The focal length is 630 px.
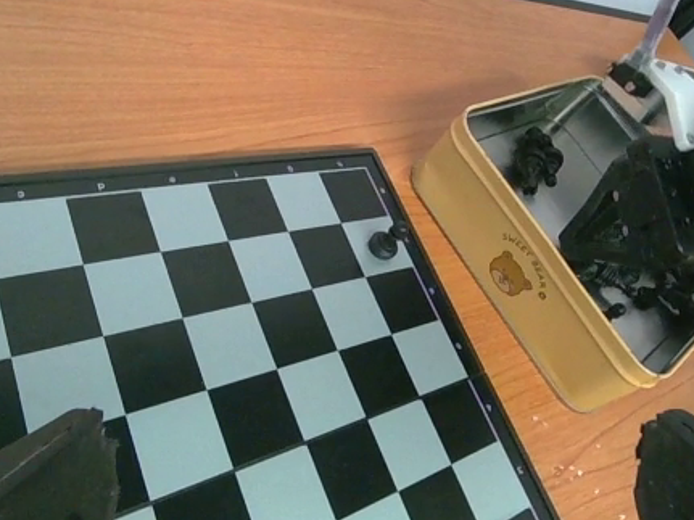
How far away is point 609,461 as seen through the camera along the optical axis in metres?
0.351

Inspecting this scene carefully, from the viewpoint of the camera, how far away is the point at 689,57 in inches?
28.08

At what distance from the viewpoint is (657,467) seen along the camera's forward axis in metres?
0.095

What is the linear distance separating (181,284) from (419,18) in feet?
1.058

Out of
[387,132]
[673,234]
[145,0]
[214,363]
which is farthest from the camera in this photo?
[387,132]

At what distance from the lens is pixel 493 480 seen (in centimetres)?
29.2

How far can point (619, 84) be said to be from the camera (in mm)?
348

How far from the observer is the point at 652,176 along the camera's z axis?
312 millimetres

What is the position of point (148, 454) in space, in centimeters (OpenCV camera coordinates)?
(-7.1, 7.0, 23.2)

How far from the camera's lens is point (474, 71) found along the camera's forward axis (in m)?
0.485

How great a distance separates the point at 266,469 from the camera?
248 mm

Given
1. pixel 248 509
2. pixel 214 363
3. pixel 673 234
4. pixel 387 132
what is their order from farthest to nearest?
pixel 387 132
pixel 673 234
pixel 214 363
pixel 248 509

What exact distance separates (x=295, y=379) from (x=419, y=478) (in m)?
0.069

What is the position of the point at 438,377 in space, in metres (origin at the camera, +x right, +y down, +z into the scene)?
(0.044, 0.056, 0.307)

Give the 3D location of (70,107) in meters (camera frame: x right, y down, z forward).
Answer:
(-0.135, -0.075, 0.307)

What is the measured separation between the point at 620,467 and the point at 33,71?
1.228 feet

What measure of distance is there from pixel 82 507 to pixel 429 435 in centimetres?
21.4

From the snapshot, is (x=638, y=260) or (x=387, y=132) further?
(x=387, y=132)

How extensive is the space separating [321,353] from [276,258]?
0.162ft

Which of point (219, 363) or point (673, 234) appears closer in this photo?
point (219, 363)

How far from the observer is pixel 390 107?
417mm

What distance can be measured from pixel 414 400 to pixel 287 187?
122mm

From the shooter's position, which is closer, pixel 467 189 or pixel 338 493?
pixel 338 493
